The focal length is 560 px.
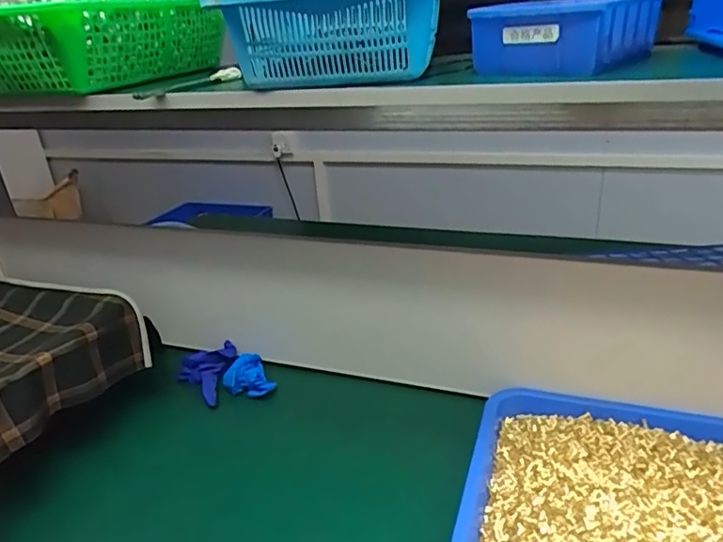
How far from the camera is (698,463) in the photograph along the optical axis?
0.623 m

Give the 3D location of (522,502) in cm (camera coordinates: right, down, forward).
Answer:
(17.1, 24.6, 59.9)

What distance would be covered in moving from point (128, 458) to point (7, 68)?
0.512m

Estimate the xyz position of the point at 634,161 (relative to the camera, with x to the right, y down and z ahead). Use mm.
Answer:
(939, -379, 1921)

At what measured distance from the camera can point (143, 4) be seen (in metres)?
0.661

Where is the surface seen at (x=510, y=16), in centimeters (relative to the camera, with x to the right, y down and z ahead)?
(13.6, -23.2, 50.4)

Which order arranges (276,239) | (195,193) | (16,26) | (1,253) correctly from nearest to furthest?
(16,26), (276,239), (1,253), (195,193)

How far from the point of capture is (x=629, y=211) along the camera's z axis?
2.023 metres

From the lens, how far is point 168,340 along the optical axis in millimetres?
964

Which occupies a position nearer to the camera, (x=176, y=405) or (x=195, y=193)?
(x=176, y=405)

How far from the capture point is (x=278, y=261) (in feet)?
2.669

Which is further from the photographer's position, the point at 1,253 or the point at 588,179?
the point at 588,179

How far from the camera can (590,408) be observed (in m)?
0.729

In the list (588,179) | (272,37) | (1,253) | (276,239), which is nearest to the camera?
(272,37)

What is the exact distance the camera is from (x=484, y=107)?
0.514 metres

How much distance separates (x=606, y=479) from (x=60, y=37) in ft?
2.460

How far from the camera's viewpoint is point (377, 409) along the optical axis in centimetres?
82.8

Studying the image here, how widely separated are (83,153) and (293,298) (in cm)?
203.9

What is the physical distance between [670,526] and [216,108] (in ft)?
2.063

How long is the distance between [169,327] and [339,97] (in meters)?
0.563

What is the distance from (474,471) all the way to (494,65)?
1.441 feet

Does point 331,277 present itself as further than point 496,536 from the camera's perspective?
Yes

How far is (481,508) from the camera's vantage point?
0.607 metres
